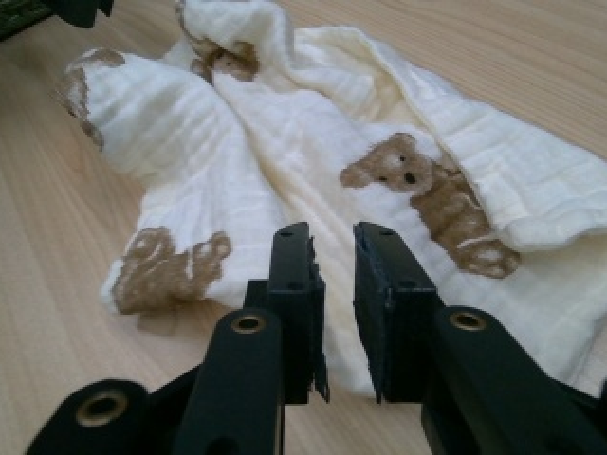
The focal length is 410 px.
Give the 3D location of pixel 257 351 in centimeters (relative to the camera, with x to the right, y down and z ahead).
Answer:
(-0.7, 1.9, 6.2)

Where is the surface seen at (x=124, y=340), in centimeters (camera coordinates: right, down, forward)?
(-7.1, 4.5, 16.1)

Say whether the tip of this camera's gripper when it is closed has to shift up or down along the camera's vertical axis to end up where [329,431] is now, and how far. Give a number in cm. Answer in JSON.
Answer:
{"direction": "down", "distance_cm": 5.8}

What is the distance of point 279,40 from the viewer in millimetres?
197

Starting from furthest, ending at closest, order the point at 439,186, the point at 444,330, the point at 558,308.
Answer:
the point at 439,186 > the point at 558,308 > the point at 444,330

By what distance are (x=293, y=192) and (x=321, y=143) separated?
0.023 meters

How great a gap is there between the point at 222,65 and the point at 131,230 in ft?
0.306

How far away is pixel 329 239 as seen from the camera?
0.154 meters

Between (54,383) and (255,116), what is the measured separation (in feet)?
0.446

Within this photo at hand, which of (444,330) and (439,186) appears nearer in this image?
(444,330)

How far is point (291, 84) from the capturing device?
196 millimetres

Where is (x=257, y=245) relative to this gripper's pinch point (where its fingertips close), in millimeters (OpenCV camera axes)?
(-22, -3, 22)

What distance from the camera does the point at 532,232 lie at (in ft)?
0.454

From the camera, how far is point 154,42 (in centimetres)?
28.4

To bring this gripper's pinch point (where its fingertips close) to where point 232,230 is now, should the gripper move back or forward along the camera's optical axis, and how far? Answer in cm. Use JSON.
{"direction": "forward", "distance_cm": 3.1}

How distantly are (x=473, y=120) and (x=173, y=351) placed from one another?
150 mm

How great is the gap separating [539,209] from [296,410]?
10.9 centimetres

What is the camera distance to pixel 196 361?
152 mm

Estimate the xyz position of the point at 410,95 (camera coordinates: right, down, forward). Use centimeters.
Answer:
(4.6, -5.7, 17.9)

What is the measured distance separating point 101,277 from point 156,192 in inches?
1.76

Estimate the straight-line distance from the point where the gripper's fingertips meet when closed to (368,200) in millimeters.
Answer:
47

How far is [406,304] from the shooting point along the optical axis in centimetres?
7.2

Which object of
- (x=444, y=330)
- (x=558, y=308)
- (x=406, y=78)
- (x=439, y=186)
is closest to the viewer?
(x=444, y=330)

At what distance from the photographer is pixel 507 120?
16.6 cm

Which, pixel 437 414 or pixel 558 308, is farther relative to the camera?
pixel 558 308

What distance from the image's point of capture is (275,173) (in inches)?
6.77
